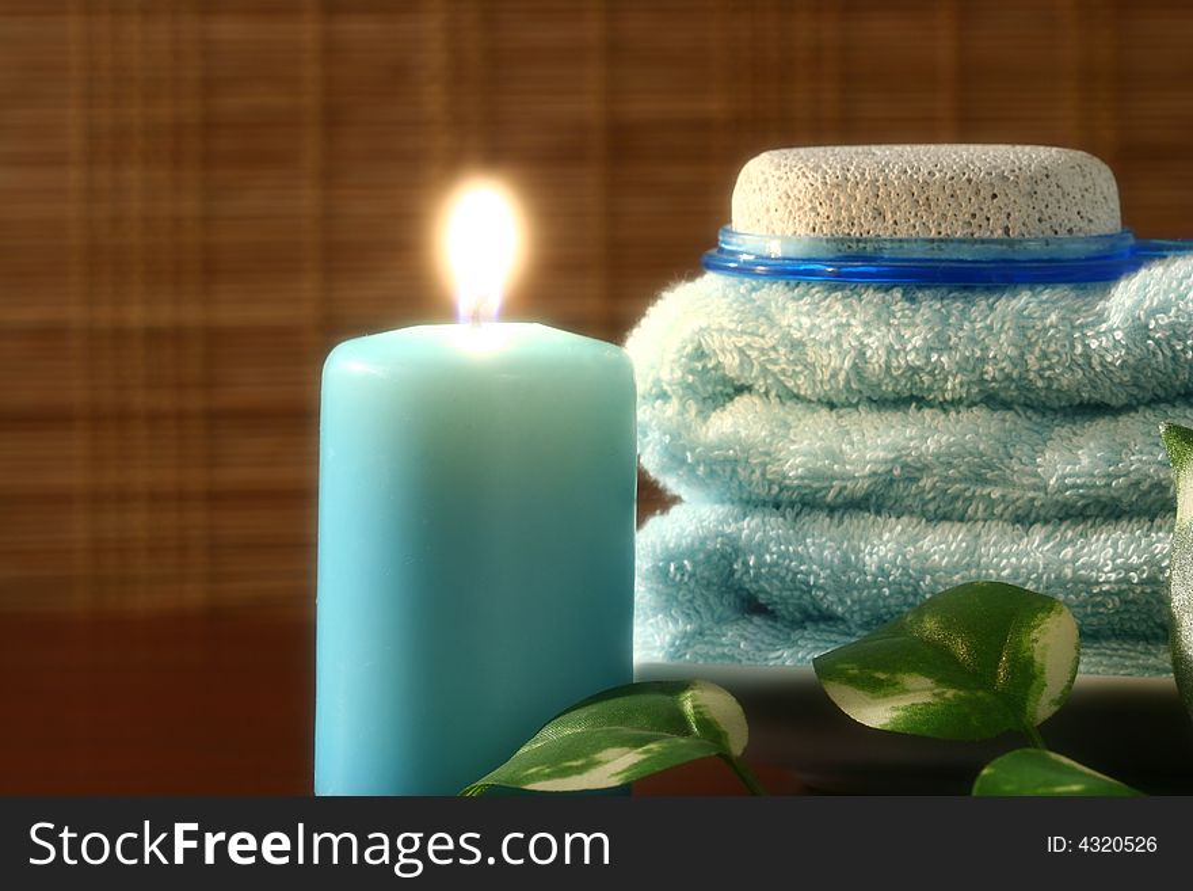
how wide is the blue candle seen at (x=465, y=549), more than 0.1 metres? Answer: No
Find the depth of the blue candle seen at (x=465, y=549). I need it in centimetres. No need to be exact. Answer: About 43 centimetres
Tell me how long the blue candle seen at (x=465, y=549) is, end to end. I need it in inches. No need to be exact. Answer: About 3 inches
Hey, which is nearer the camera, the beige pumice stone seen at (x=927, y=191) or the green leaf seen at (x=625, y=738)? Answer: The green leaf
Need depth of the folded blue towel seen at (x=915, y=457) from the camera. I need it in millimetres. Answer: About 472 millimetres
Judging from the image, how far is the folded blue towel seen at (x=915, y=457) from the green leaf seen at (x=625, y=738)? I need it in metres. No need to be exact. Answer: About 0.10 metres
